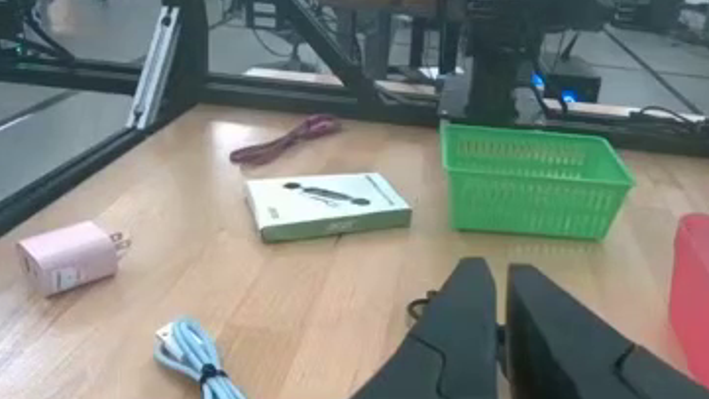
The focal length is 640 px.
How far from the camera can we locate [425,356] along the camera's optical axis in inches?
2.79

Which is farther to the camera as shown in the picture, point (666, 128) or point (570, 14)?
point (666, 128)

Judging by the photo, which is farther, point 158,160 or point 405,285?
point 158,160

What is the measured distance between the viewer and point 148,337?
0.379m

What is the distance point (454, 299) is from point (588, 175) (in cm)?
51.2

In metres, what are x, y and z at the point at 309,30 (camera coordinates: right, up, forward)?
(-0.048, 0.189, 0.727)

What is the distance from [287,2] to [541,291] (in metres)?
0.678

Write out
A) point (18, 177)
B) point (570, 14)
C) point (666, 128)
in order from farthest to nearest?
point (666, 128), point (18, 177), point (570, 14)

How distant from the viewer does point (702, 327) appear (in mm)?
339

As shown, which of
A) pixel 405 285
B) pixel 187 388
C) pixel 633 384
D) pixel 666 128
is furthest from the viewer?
pixel 666 128

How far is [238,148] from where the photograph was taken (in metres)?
0.663

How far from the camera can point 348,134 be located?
718 mm

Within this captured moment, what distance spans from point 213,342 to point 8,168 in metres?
0.364

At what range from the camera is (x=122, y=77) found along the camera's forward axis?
805 mm

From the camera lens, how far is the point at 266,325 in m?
0.392

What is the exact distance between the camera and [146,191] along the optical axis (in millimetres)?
560

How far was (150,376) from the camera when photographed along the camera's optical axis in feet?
1.148

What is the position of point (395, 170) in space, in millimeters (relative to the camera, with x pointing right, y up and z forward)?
(42, 29, 625)

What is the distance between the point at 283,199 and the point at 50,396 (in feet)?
0.740

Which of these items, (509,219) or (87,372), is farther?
(509,219)

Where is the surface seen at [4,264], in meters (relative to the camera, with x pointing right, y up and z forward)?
(-0.222, -0.042, 0.446)

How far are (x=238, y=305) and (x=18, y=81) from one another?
584 millimetres

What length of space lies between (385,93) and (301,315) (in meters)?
0.416
